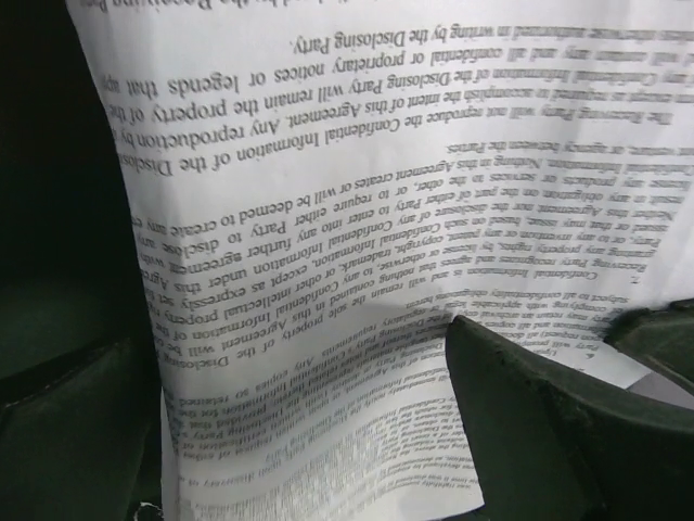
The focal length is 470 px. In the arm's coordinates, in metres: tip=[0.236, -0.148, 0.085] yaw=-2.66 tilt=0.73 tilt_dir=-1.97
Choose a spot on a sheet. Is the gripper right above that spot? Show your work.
Sheet: pixel (406, 162)
Spot straight below the gripper: (278, 299)
Gap right in the picture: about 0.050 m
Gap up in the picture: about 0.043 m
Picture right, in the arm's axes = (cos(yaw), sin(yaw)) = (cos(-2.66), sin(-2.66)) = (-0.886, -0.463)
Picture up, in the arm's axes = (-sin(yaw), cos(yaw)) = (0.463, -0.886)
Move = gap right * picture right + gap up * picture up = 0.050 * (-0.886, -0.463) + 0.043 * (0.463, -0.886) = (-0.024, -0.061) m
New position = tip + move = (0.236, -0.148) + (-0.024, -0.061) = (0.212, -0.209) m
Length of the move = sqrt((-0.024)^2 + (-0.061)^2) = 0.066 m
Lined up (within 0.02 m)? 0.066 >= 0.02, so no
